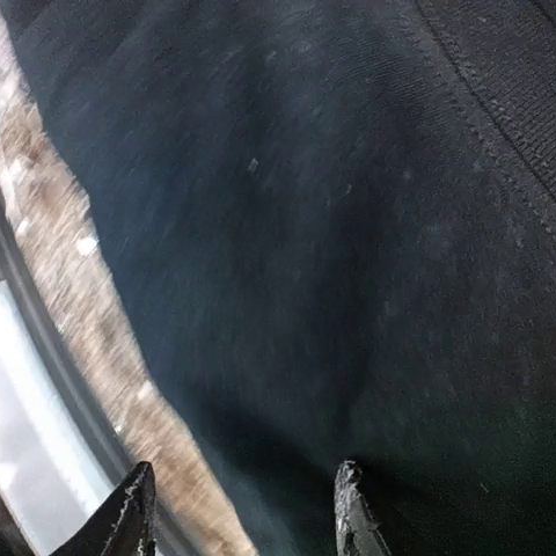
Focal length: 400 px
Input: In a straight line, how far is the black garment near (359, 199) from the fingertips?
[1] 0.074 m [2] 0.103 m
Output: 1
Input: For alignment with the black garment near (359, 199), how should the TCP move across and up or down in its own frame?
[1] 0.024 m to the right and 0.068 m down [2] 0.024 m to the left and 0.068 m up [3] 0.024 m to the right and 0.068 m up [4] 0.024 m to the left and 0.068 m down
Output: 3
